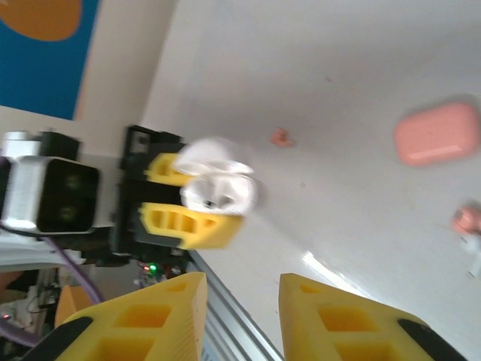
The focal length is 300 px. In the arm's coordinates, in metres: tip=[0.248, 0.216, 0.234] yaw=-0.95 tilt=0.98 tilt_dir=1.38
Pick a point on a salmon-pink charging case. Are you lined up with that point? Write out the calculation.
Salmon-pink charging case: at (441, 133)
Spot straight below the gripper: (433, 254)
Gap right in the picture ≈ 0.020 m
Gap up in the picture ≈ 0.095 m
Picture right, in the arm's axes = (cos(yaw), sin(yaw)) = (cos(-0.95), sin(-0.95)) = (0.582, -0.813)
Picture up, in the arm's axes = (-sin(yaw), cos(yaw)) = (0.813, 0.582)
Move = gap right × picture right + gap up × picture up = 0.020 × (0.582, -0.813) + 0.095 × (0.813, 0.582) = (0.089, 0.039) m
Target = tip + move = (0.248, 0.216) + (0.089, 0.039) = (0.337, 0.255) m
Length of the move = √(0.089² + 0.039²) = 0.097 m
Lined up (within 0.02 m)? 0.097 ≥ 0.02, so no
